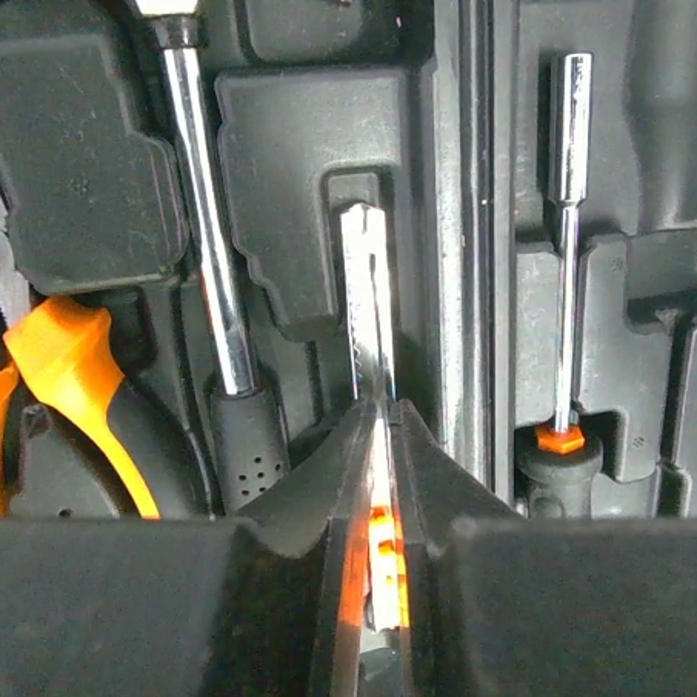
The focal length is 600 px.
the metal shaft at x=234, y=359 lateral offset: 3.3 cm to the left
